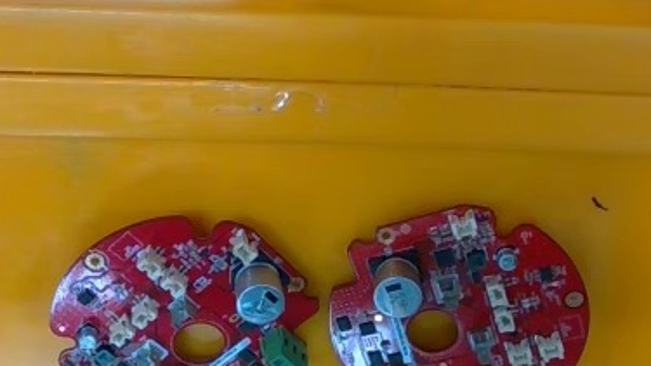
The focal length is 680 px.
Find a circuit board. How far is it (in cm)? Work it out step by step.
Position in the image: (523, 307)
Edge pixels: (330, 317), (587, 317)
Size in pixels = 587 − 330 = 257 px
Physical size ≈ 9.1 cm
Depth = focal length × physical size / size in pixels = 680 × 9.1 / 257 = 24.1 cm
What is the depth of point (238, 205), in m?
0.237
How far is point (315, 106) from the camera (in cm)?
16.0
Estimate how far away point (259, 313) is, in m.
0.226
